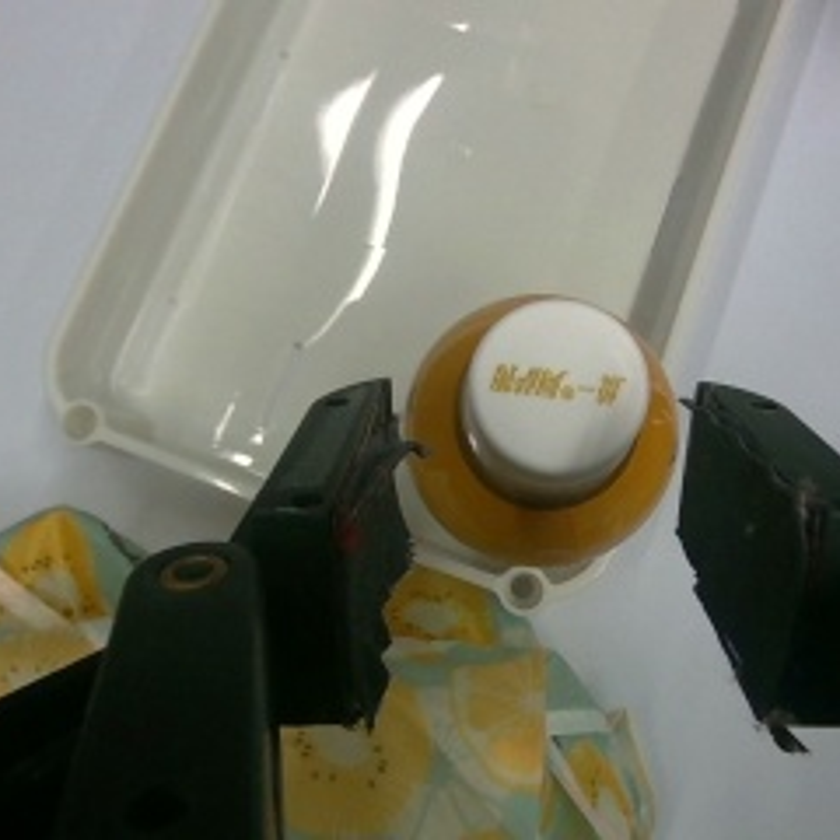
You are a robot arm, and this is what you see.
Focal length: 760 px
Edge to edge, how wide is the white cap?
roughly 24 millimeters
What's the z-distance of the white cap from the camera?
roughly 99 millimeters
